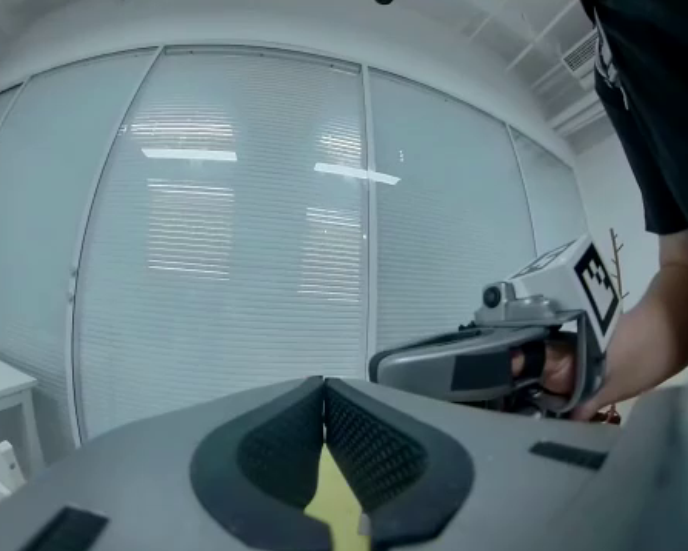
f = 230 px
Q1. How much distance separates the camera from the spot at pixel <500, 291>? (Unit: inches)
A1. Maybe 6.4 inches.

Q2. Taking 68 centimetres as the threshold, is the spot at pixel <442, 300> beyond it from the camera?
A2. yes

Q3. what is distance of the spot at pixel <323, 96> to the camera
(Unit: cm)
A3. It's 90.2 centimetres away.

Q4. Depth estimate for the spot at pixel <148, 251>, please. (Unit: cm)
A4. Close to 63.7 centimetres.

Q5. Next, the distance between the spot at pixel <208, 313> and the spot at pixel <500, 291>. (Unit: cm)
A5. I get 78.2 centimetres.

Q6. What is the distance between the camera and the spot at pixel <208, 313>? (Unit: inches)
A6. Estimated at 27.1 inches.

